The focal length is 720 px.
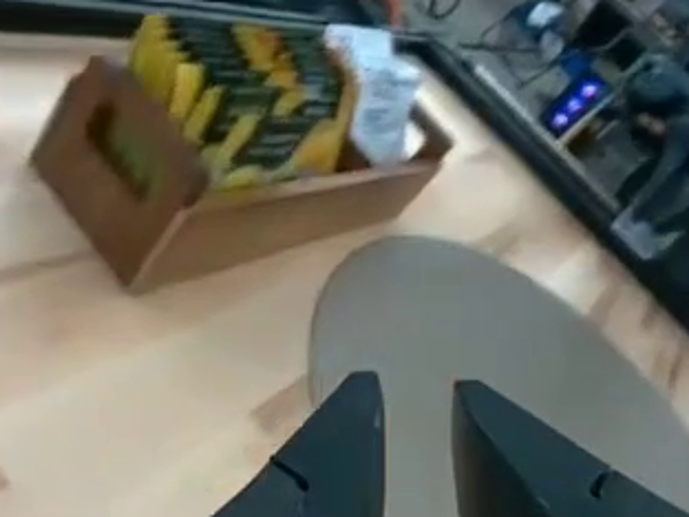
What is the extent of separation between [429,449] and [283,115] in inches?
6.22

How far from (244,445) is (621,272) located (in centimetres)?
41.8

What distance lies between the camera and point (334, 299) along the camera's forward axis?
335 mm

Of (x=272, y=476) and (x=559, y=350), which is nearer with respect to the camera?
(x=272, y=476)

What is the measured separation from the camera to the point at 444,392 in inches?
13.28

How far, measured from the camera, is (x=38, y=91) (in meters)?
0.309

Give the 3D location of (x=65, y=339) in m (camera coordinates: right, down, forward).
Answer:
(-0.093, 0.027, 0.239)

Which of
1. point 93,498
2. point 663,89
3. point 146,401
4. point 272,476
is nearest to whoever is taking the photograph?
point 272,476

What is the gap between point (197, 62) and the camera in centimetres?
27.6

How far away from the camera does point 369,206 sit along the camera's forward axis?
14.98 inches

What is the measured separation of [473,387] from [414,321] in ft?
0.849

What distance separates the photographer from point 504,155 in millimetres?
591

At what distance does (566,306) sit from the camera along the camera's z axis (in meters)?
0.472

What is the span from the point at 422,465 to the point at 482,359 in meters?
0.093

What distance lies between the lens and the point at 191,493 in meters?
0.227

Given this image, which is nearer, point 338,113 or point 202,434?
point 202,434

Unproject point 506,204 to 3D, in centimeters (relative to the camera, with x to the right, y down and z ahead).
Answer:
(12.0, -4.0, 52.8)
